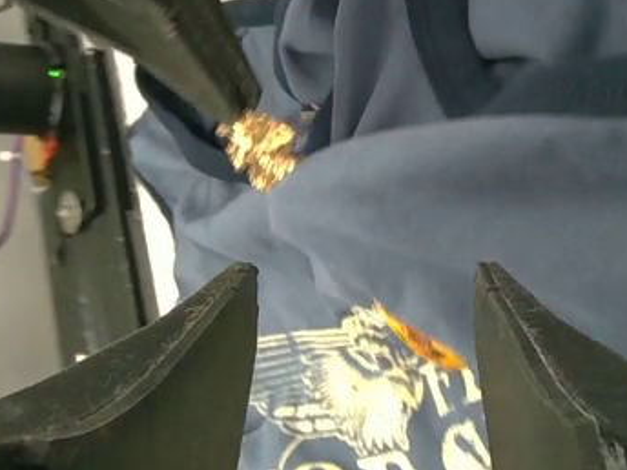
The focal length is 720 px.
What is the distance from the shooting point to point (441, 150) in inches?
6.53

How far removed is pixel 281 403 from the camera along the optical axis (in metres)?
0.32

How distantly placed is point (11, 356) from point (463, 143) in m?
0.57

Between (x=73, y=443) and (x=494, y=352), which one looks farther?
(x=494, y=352)

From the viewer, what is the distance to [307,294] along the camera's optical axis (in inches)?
11.84

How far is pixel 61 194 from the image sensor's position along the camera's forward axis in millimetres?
525

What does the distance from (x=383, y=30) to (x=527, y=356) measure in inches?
5.83

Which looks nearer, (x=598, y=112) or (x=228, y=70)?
(x=598, y=112)

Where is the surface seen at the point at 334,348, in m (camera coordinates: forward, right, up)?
(0.292, 0.009, -0.045)

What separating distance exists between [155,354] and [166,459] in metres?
0.01

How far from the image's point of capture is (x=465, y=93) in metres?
0.20

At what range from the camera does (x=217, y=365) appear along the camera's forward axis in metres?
0.12

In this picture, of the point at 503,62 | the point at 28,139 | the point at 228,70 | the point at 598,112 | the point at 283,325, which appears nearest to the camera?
the point at 598,112

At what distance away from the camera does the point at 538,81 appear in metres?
0.17

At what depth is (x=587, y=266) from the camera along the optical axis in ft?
0.55

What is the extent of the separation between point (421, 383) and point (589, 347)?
16.6 centimetres

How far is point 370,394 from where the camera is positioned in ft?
0.91

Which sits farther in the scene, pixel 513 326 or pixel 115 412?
pixel 513 326

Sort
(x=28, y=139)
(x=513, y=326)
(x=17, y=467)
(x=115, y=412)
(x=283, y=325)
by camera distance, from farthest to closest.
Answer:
1. (x=28, y=139)
2. (x=283, y=325)
3. (x=513, y=326)
4. (x=115, y=412)
5. (x=17, y=467)

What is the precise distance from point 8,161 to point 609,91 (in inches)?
21.97

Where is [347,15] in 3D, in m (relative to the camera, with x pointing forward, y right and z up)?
(0.216, 0.010, 0.067)

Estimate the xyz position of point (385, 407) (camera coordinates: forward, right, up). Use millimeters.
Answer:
(271, 27, -64)

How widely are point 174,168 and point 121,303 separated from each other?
0.14 m
